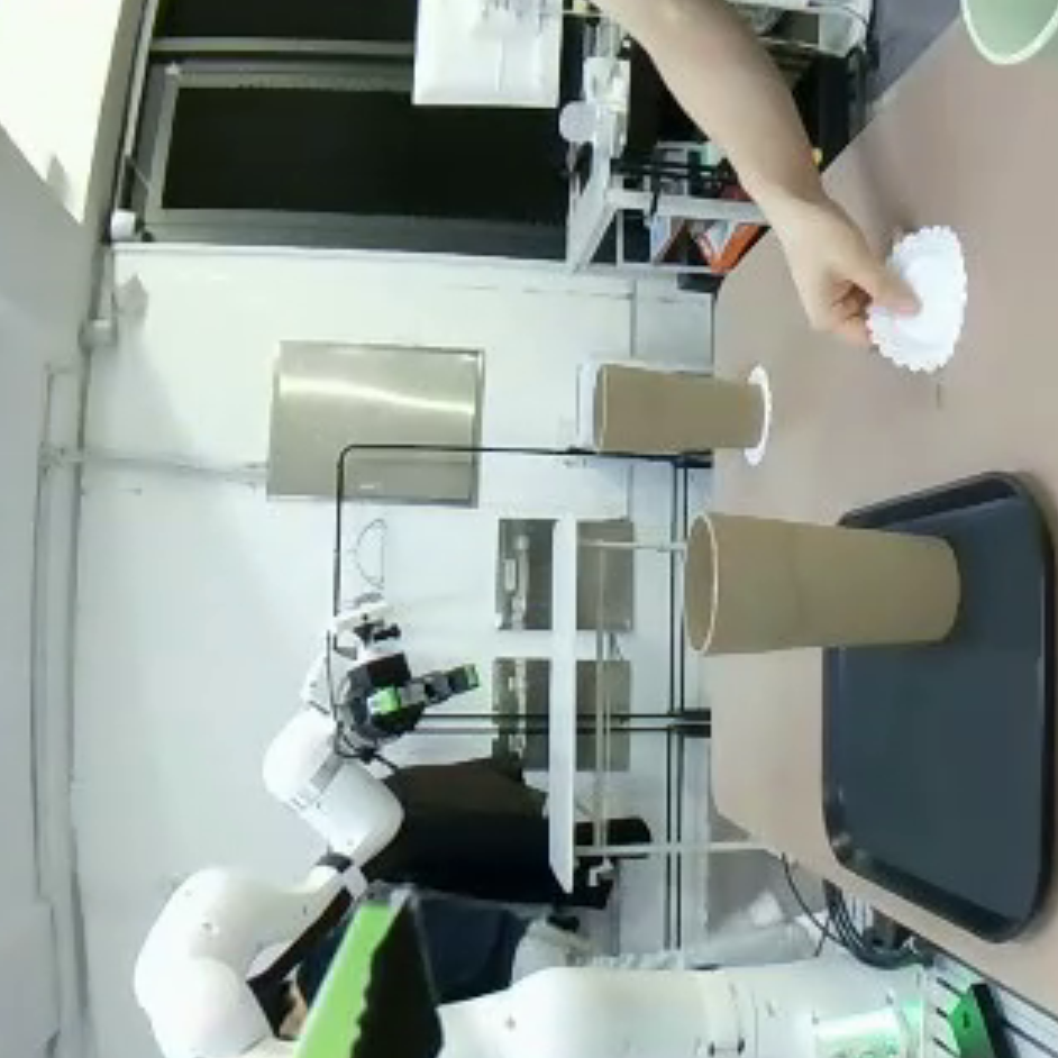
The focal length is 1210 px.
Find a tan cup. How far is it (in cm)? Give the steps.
Pixel: (769, 584)
Edges: (685, 582), (958, 582)
Size in the image = 958 - 685 = 273 px
Actual size ~ 16.9 cm
Depth = focal length * actual size / size in the image = 1210 * 16.9 / 273 = 74.9 cm
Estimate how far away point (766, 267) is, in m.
1.153
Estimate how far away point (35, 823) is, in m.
3.832
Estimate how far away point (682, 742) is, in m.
4.674
